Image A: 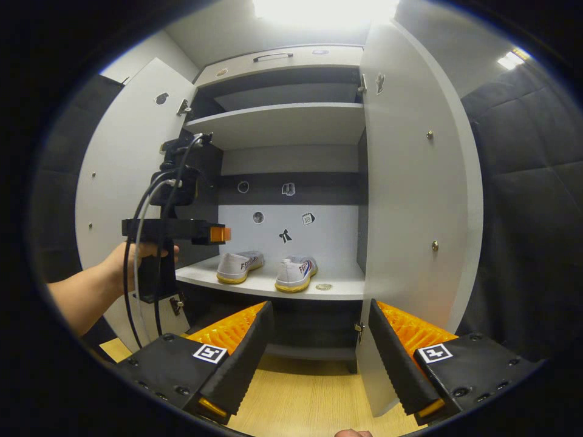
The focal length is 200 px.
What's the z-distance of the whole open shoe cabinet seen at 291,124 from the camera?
Looks like 46.1 centimetres.
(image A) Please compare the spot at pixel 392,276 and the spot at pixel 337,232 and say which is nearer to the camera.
Going with the spot at pixel 392,276.
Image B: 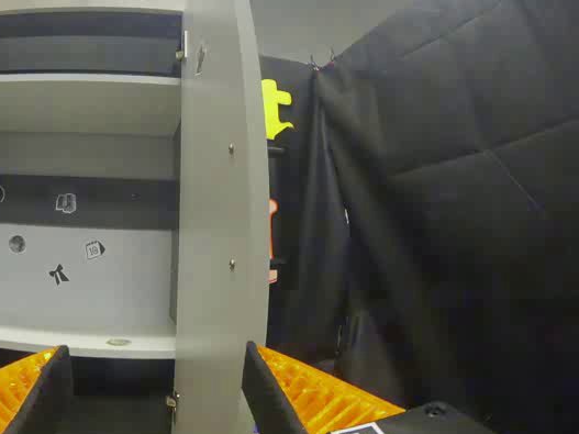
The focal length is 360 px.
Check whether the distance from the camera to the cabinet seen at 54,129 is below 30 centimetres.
Nope.
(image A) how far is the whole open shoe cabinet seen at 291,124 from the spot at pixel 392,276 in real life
approx 46.5 centimetres
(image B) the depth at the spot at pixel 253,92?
Depth: 23.1 centimetres.
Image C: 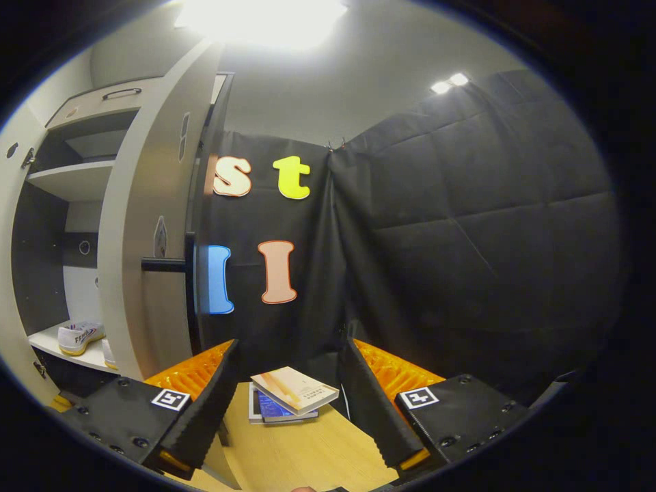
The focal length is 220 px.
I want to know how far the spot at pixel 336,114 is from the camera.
I'd estimate 112.0 centimetres.
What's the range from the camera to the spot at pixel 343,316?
That's 102.5 centimetres.
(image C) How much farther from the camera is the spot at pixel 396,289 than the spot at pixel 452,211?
18.8 centimetres, approximately.
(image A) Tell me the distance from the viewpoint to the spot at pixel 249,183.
Depth: 64.4 centimetres.
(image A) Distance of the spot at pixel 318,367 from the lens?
Estimated at 38.0 centimetres.
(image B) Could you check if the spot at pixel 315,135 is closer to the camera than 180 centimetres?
Yep.
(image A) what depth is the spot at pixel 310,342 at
Depth: 38.6 centimetres.
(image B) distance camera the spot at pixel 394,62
It's roughly 96.7 centimetres from the lens.
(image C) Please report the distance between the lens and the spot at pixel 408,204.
It's 72.4 centimetres away.
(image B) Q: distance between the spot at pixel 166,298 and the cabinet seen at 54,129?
~47.5 centimetres
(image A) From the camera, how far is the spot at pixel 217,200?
Estimated at 65.4 centimetres.
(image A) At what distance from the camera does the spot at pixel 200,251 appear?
55.7 centimetres from the camera.
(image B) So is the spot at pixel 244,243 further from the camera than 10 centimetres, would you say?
Yep.
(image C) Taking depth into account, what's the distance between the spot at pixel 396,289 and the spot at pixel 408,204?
Around 34.5 centimetres, point to point.
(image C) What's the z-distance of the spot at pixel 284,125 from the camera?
It's about 106.3 centimetres away.
